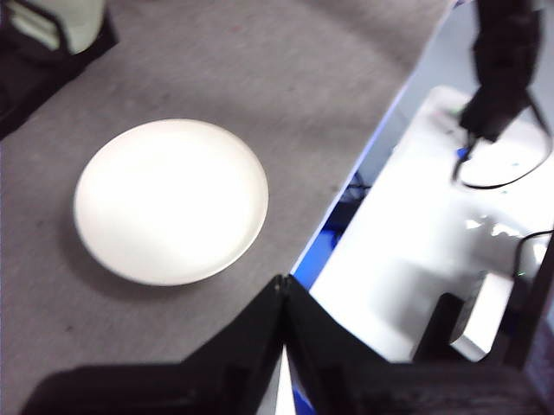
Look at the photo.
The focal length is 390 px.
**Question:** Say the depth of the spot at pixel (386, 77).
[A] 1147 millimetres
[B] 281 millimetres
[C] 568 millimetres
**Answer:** [C] 568 millimetres

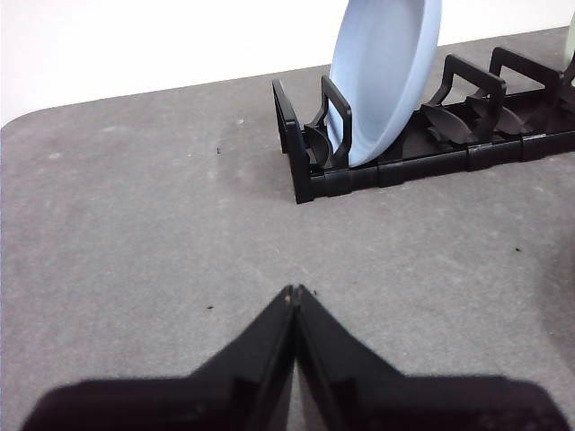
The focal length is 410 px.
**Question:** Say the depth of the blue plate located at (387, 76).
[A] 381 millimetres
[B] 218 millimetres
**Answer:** [A] 381 millimetres

